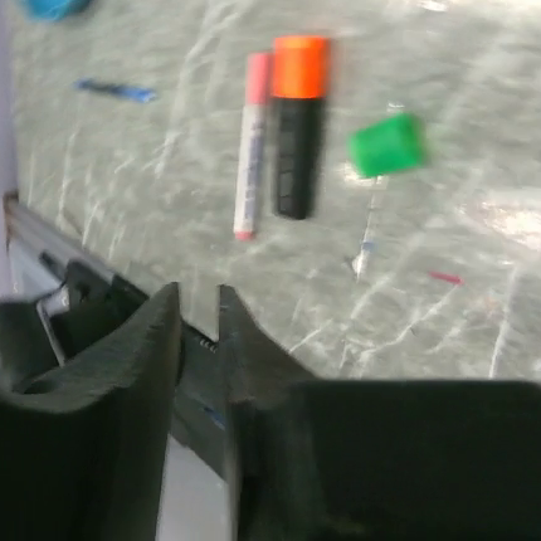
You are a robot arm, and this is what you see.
<question>Which side of the green cap seen at (388, 147), right or left from the camera's view, can a gripper come in from sideways with no risk of bumping the marker seen at (257, 94)?</question>
<answer>Right.</answer>
<question>Sweeping your eyes across this photo in one direction, from which side, left or right, should you start so that the marker seen at (257, 94) is seen before the green cap seen at (388, 147)?</question>
<answer>Left.</answer>
